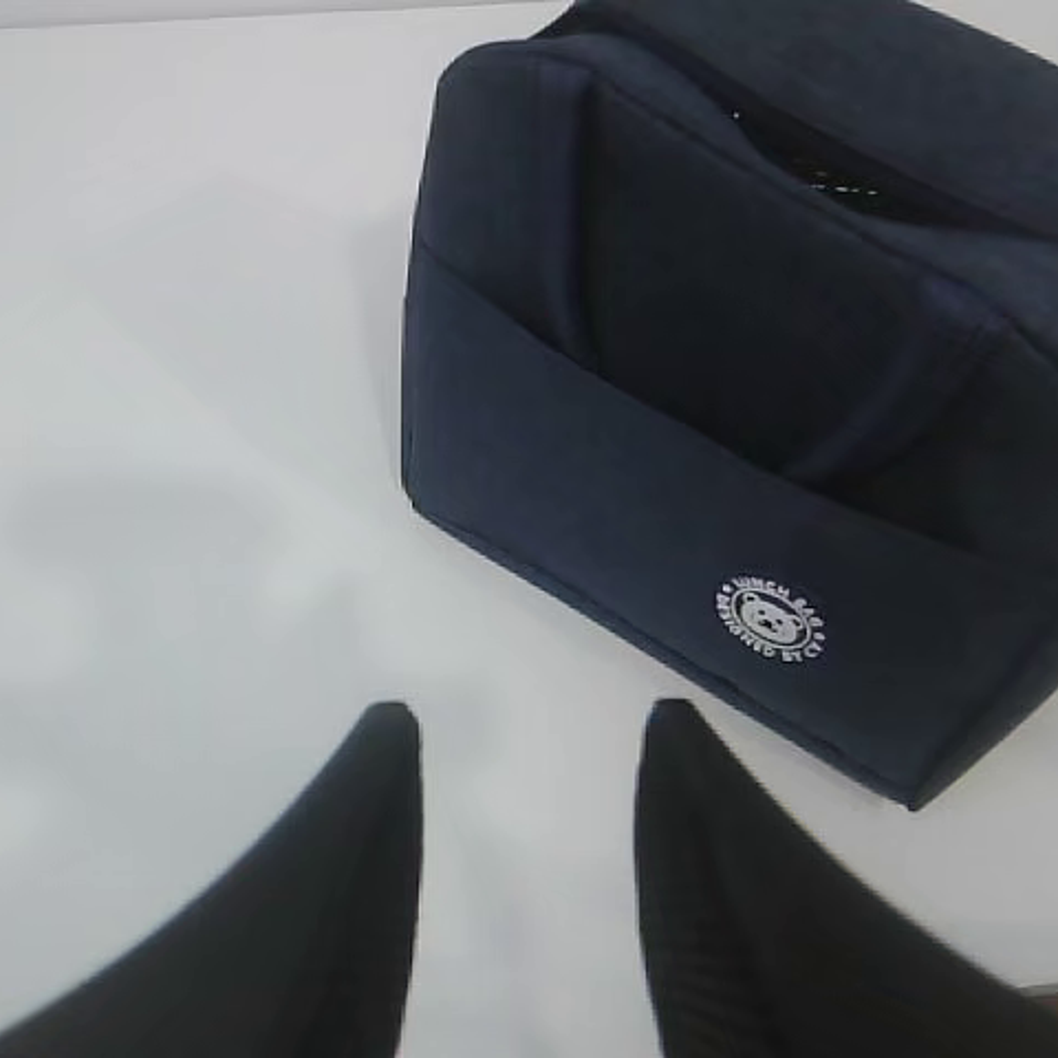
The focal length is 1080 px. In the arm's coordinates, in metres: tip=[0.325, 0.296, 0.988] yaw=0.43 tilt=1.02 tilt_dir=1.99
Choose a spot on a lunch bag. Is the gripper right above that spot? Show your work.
Lunch bag: pixel (794, 419)
Spot straight below the gripper: (501, 1052)
Offset right in the picture ≈ 0.044 m
Offset up in the picture ≈ 0.078 m
Picture right, in the arm's axes = (cos(yaw), sin(yaw)) = (cos(0.43), sin(0.43)) = (0.909, 0.417)
Picture up, in the arm's axes = (-sin(yaw), cos(yaw)) = (-0.417, 0.909)
Move = offset right × picture right + offset up × picture up = 0.044 × (0.909, 0.417) + 0.078 × (-0.417, 0.909) = (0.007, 0.089) m
New position = tip + move = (0.325, 0.296) + (0.007, 0.089) = (0.332, 0.385) m
Length of the move = √(0.007² + 0.089²) = 0.089 m
Lined up (within 0.02 m)? 0.089 ≥ 0.02, so no
